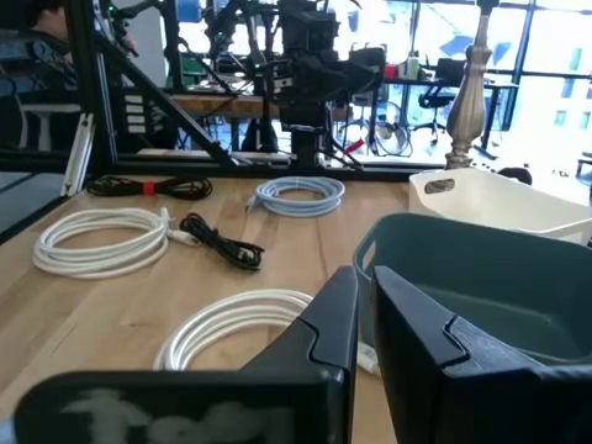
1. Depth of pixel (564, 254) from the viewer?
~34.5 centimetres
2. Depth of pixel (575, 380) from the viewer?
~3.3 centimetres
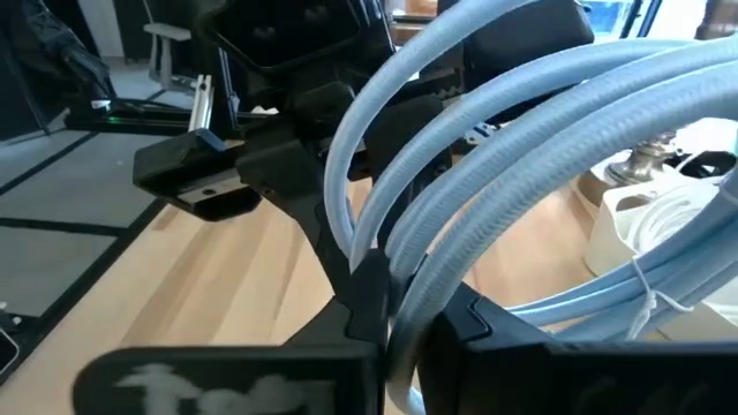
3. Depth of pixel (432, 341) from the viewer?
~7.6 centimetres
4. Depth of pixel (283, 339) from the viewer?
~31.8 centimetres
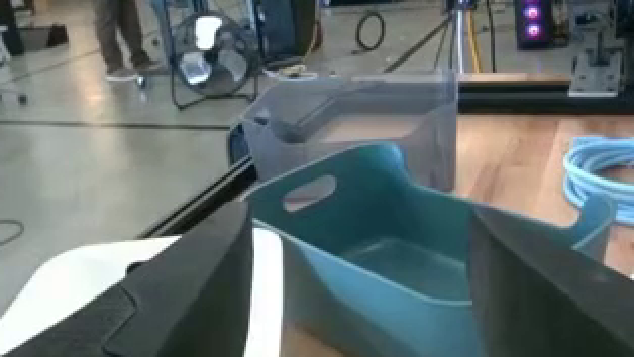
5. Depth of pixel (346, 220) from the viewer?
~48.3 centimetres
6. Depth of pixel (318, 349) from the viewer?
~40.0 centimetres
